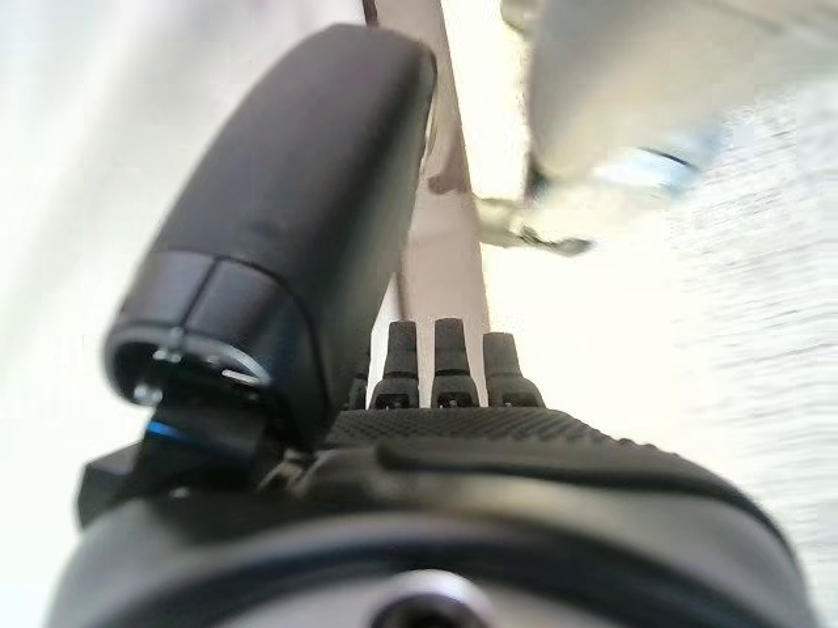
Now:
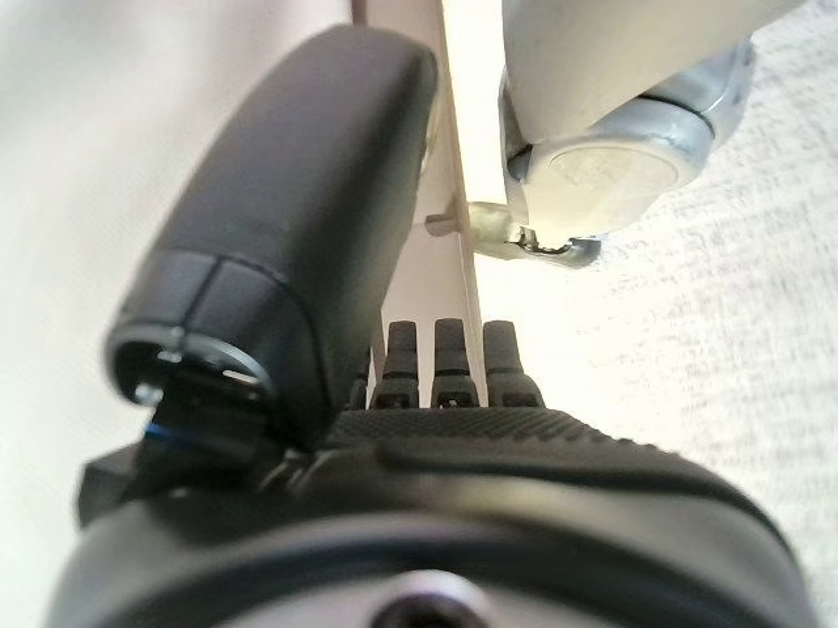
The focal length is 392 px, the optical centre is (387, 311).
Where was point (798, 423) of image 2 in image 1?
[765, 390]
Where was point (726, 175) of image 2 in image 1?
[704, 168]
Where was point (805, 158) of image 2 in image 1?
[777, 151]
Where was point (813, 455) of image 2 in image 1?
[778, 418]
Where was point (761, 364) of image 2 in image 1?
[733, 339]
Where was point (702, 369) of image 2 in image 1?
[681, 345]
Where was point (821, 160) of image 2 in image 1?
[791, 152]
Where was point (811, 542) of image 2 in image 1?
[776, 492]
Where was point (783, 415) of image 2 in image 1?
[752, 383]
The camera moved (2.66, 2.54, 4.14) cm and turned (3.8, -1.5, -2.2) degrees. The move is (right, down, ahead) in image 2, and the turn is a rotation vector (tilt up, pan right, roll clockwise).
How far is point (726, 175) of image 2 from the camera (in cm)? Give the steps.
In image 1: (704, 168)
Lens distortion: small
Corrected for the turn = (704, 168) rotated by (-3.8, 1.5, 2.2) degrees = (719, 206)
Shift in y = 206 − 175 = 31 px
Pixels from centre = 206 − 311 = -105 px
Depth = (focal length × move down − pixels from centre × move ahead) ÷ shift = (392 × 2.54 − (-105) × 4.14) ÷ 31 = (995.68 − (-434.7)) ÷ 31 = 1430.38 ÷ 31 = 46.1 cm
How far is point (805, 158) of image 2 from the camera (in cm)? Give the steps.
In image 1: (777, 151)
Lens distortion: small
Corrected for the turn = (777, 151) rotated by (-3.8, 1.5, 2.2) degrees = (794, 192)
Shift in y = 192 − 158 = 34 px
Pixels from centre = 192 − 311 = -119 px
Depth = (focal length × move down − pixels from centre × move ahead) ÷ shift = (392 × 2.54 − (-119) × 4.14) ÷ 34 = (995.68 − (-492.66)) ÷ 34 = 1488.34 ÷ 34 = 43.8 cm
